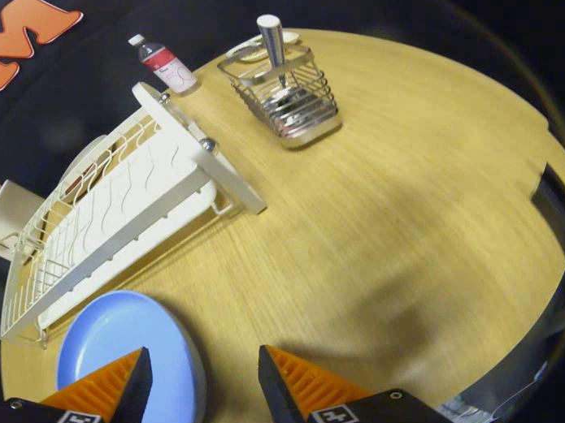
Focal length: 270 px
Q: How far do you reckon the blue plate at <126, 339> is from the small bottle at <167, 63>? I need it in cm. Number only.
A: 50.4
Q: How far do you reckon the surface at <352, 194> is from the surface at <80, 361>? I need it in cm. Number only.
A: 34.9
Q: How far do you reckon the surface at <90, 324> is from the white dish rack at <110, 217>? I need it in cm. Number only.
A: 18.8
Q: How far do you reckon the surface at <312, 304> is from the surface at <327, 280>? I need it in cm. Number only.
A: 2.3
